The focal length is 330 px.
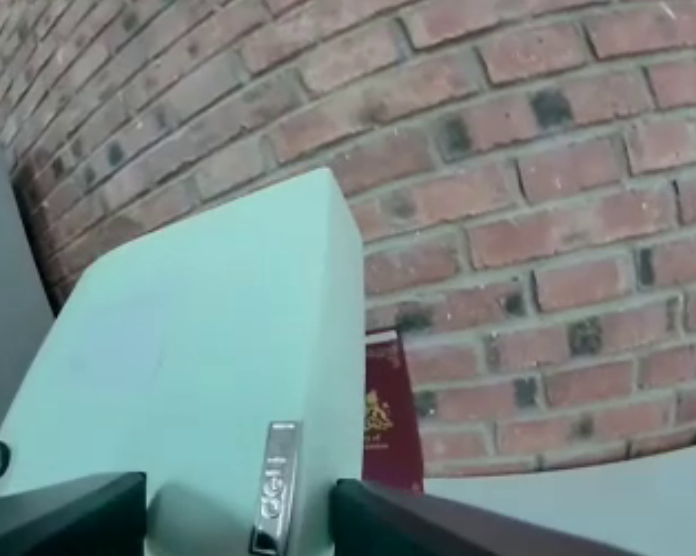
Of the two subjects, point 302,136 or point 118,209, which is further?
point 118,209

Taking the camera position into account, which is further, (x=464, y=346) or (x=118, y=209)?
(x=118, y=209)

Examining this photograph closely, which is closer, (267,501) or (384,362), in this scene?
(267,501)

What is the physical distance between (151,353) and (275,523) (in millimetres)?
74

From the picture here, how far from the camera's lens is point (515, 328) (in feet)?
1.21

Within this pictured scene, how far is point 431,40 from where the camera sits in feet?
1.07

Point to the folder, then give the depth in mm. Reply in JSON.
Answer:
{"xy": [213, 484], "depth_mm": 78}

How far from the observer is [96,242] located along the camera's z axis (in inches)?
18.68

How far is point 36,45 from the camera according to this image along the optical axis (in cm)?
40.8

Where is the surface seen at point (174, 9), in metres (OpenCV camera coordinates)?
(-0.208, -0.383, 0.360)

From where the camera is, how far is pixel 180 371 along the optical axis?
0.326 feet

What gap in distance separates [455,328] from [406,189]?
0.16 meters

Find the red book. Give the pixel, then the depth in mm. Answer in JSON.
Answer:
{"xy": [393, 408], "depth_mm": 366}

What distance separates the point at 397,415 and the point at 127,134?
53.9cm

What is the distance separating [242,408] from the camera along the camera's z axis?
0.299 feet

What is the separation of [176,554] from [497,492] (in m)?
0.43

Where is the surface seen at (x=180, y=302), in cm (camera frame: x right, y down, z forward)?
(-6.3, 0.9, 11.6)

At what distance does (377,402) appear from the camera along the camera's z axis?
1.207ft

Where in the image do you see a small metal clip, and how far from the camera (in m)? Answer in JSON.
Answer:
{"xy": [275, 488], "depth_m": 0.075}

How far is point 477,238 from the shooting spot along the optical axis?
36.1cm
